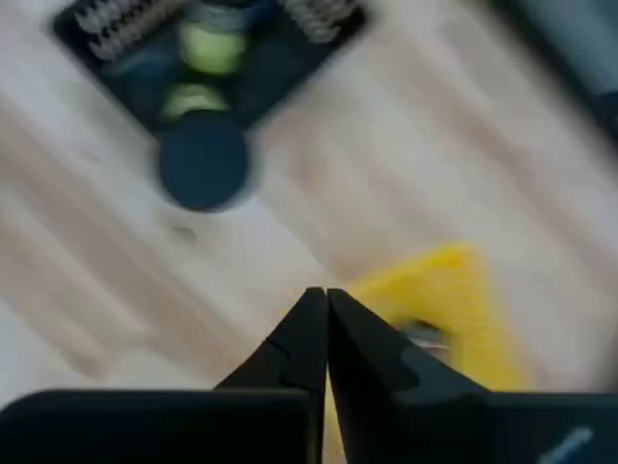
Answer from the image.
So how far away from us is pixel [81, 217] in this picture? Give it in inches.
9.8 in
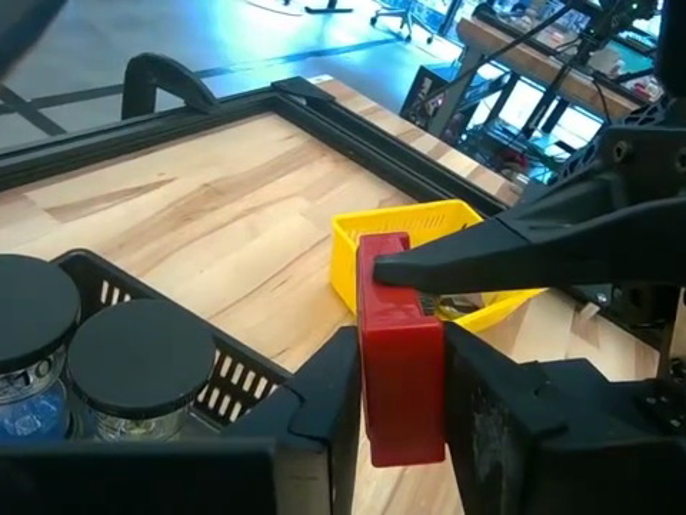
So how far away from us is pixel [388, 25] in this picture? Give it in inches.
177.6 in
